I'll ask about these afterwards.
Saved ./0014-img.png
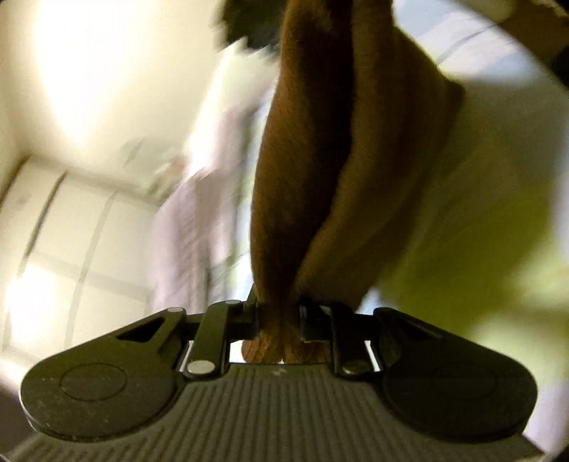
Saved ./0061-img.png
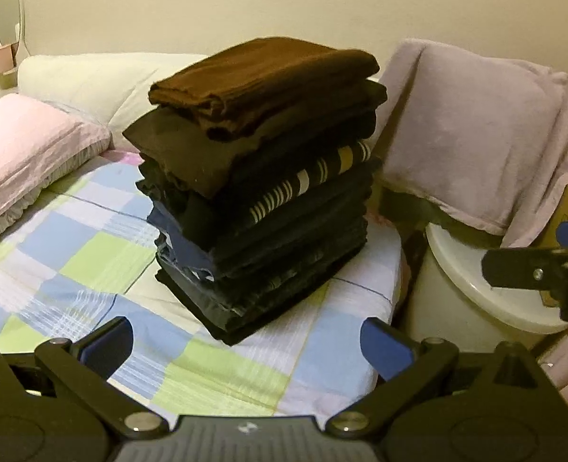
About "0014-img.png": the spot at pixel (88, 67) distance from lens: 1139 millimeters
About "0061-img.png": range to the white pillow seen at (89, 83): 941 millimeters
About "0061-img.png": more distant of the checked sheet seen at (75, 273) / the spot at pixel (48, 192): the spot at pixel (48, 192)
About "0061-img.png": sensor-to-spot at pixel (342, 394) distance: 477 millimeters
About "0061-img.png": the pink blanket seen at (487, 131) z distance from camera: 595 millimeters
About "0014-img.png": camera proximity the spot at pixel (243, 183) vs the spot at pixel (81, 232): the spot at pixel (243, 183)
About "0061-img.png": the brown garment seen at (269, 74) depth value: 364 millimeters
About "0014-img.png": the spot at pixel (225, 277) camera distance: 799 millimeters
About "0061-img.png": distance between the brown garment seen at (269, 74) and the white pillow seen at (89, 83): 891 millimeters
